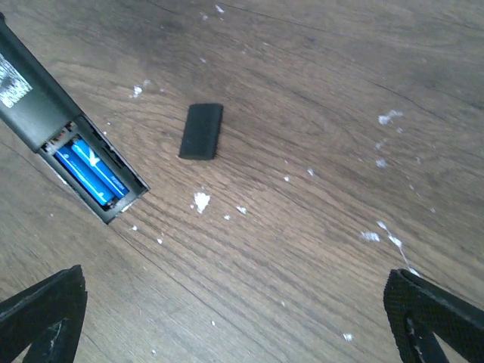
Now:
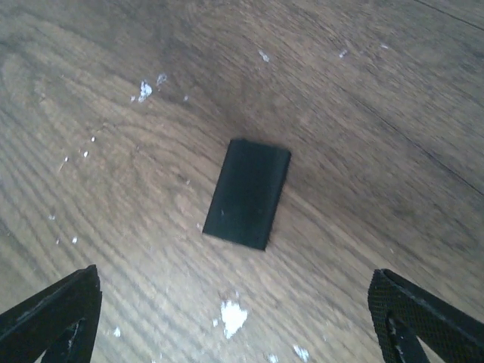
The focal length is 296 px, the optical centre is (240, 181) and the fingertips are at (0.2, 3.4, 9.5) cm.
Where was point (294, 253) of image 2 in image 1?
[231, 157]
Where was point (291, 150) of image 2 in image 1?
[223, 105]
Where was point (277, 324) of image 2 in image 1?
[226, 198]
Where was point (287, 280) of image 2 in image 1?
[229, 173]
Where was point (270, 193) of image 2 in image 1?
[213, 127]
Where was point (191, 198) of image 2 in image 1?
[171, 142]
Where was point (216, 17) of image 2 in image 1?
[174, 45]
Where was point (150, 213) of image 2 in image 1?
[147, 156]
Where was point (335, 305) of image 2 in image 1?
[256, 179]
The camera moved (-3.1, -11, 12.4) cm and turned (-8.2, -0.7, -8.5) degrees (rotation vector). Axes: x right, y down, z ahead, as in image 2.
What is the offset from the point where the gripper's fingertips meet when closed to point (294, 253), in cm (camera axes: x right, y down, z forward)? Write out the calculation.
In image 1: (231, 157)
Lens distortion: small
Without the rotation = (231, 157) rotated by (8.2, 0.7, 8.5) degrees = (241, 113)
Shift in y = 113 − 253 = -140 px
Pixels from centre = 113 − 181 = -68 px
Depth = (focal length × move down − pixels from centre × move ahead) / shift = (296 × (-11) − (-68) × 12.4) / (-140) = (-3256 − (-843.2)) / (-140) = -2412.8 / (-140) = 17.2 cm
Right of the camera = (x − centre x) × depth / focal length = (294 − 240) × 17.2 / 296 = 3.1 cm
Down from the camera = (y − centre y) × depth / focal length = (253 − 181) × 17.2 / 296 = 4.2 cm
Offset = (right, down, depth) − fingertips = (3.1, 4.2, 17.2) − (0.2, 3.4, 9.5) = (2.9, 0.8, 7.7) cm
Between the fingers? no
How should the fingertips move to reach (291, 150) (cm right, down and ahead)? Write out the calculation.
In image 1: (223, 105)
Lens distortion: small
Without the rotation = (223, 105) rotated by (8.2, 0.7, 8.5) degrees = (241, 56)
Shift in y = 56 − 150 = -94 px
Pixels from centre = 56 − 181 = -125 px
Depth = (focal length × move down − pixels from centre × move ahead) / shift = (296 × (-11) − (-125) × 12.4) / (-94) = (-3256 − (-1550)) / (-94) = -1706 / (-94) = 18.1 cm
Right of the camera = (x − centre x) × depth / focal length = (291 − 240) × 18.1 / 296 = 3.1 cm
Down from the camera = (y − centre y) × depth / focal length = (150 − 181) × 18.1 / 296 = -1.9 cm
Offset = (right, down, depth) − fingertips = (3.1, -1.9, 18.1) − (0.2, 3.4, 9.5) = (2.9, -5.3, 8.6) cm
Between the fingers? no
